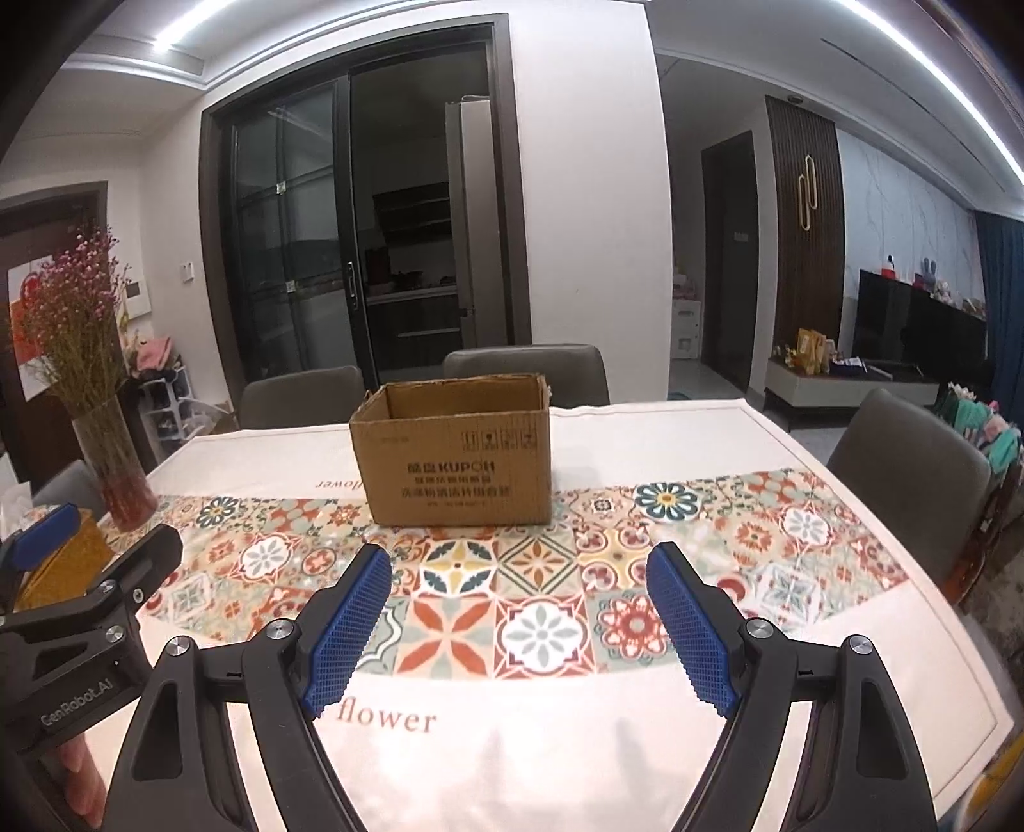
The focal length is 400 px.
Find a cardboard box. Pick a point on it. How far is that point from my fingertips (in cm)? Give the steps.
Where the fingertips would meet: pixel (521, 549), depth ≈ 12.9 cm
Cardboard box: pixel (453, 452), depth ≈ 43.6 cm
Forward = object depth − fingertip depth = 43.6 − 12.9 = 30.7 cm
Right of the fingertips ≈ -7.3 cm
Down from the fingertips ≈ -2.4 cm
Total distance = √(forward² + right² + down²) = √(30.7² + (-7.3)² + (-2.4)²) = 31.6 cm
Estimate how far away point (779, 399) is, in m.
2.255
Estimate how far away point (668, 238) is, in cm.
134.7
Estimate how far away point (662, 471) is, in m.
0.575
